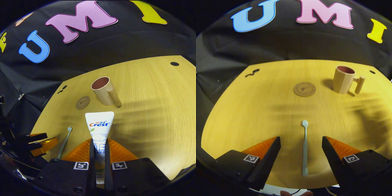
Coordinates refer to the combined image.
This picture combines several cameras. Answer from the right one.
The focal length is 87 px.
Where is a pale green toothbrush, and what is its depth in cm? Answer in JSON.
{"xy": [304, 147], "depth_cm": 19.2}
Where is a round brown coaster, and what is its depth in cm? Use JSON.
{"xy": [304, 89], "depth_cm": 35.9}
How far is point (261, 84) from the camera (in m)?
0.393
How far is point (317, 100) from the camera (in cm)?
31.2
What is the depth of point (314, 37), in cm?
40.6
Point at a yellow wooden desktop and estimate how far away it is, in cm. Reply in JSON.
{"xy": [258, 108], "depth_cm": 28.6}
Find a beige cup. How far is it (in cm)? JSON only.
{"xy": [344, 79], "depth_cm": 26.9}
